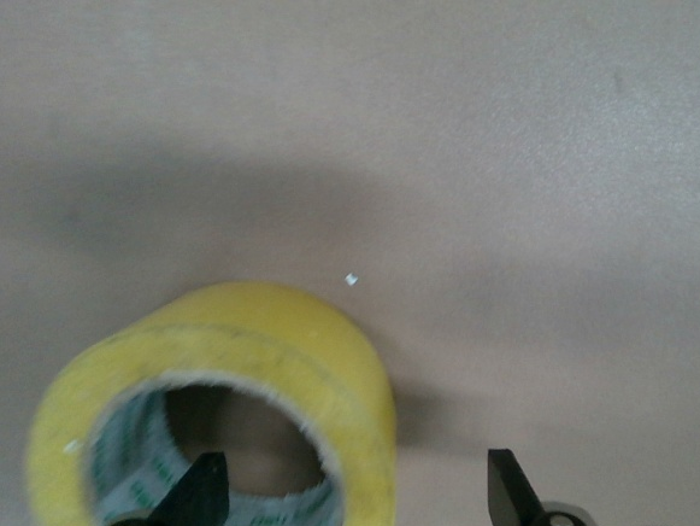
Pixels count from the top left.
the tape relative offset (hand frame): Left by 7.3 centimeters, up by 1.3 centimeters and back by 2.5 centimeters
